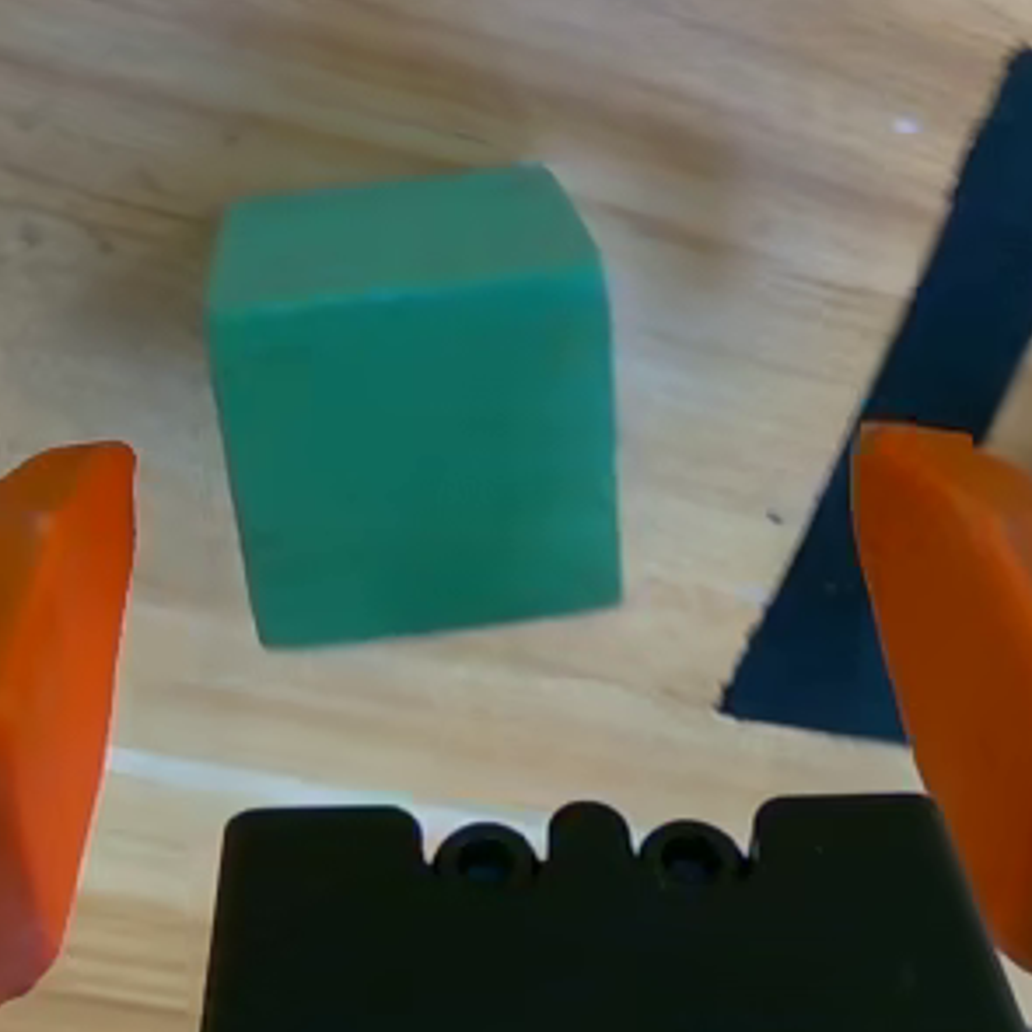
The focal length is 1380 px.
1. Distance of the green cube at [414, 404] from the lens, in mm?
That's 139 mm.
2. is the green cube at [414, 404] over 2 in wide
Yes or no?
no
